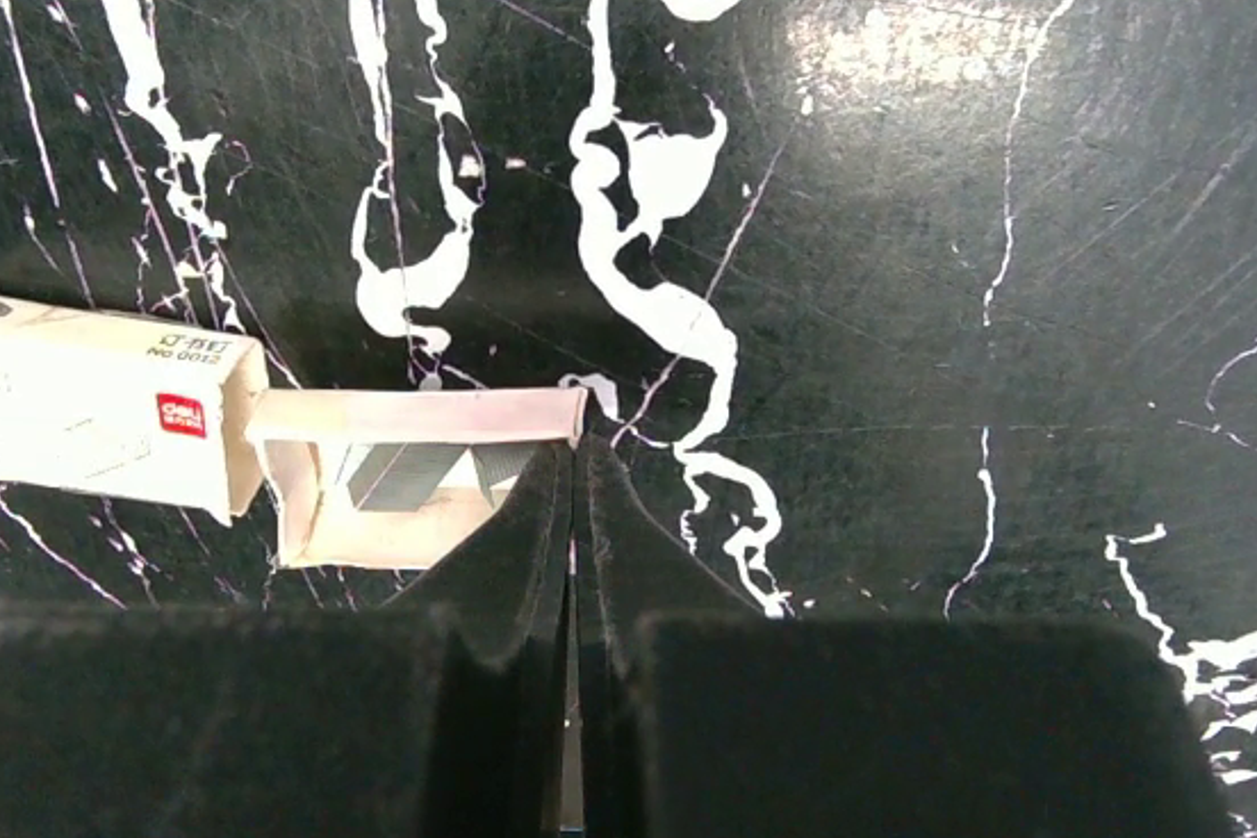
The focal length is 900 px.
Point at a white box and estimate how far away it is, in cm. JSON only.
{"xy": [39, 392], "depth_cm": 14.8}
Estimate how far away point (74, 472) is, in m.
0.157
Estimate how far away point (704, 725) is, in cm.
3.1
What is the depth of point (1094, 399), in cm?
15.3
